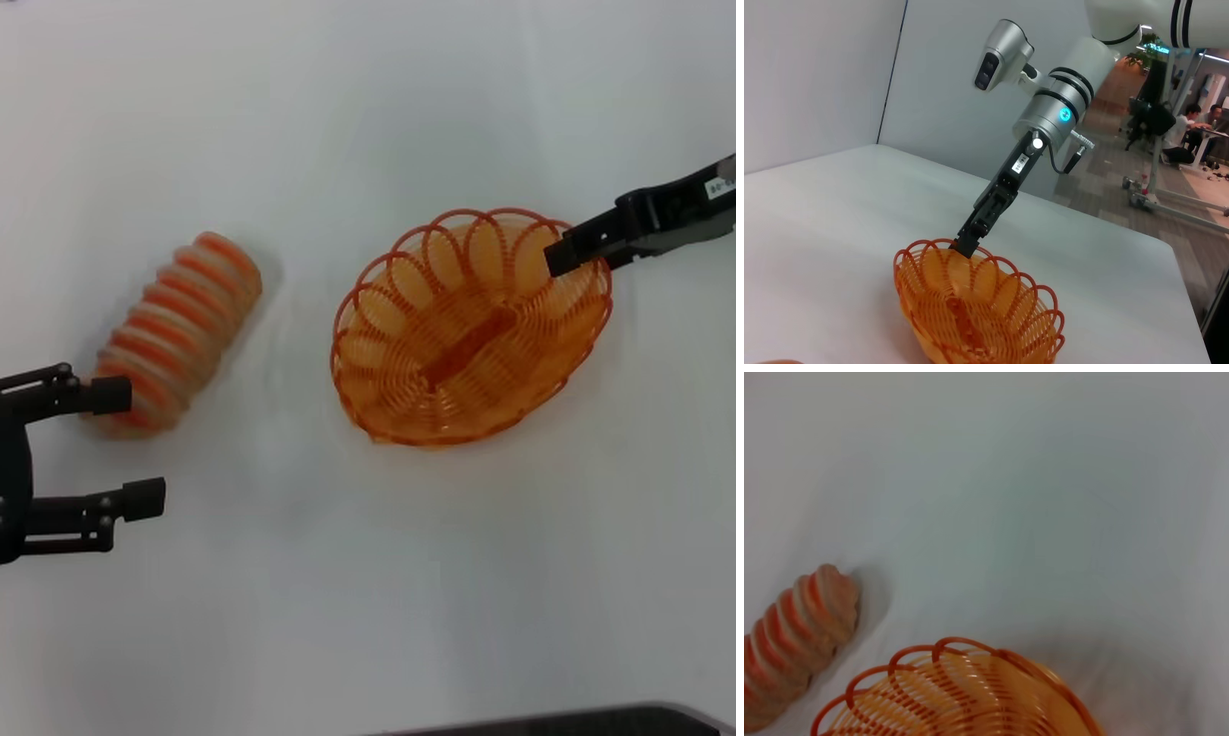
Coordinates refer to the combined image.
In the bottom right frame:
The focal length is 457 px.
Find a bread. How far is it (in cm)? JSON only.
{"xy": [798, 634], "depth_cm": 32.2}
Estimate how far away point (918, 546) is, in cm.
34.5
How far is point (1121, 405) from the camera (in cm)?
29.4
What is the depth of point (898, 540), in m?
0.358
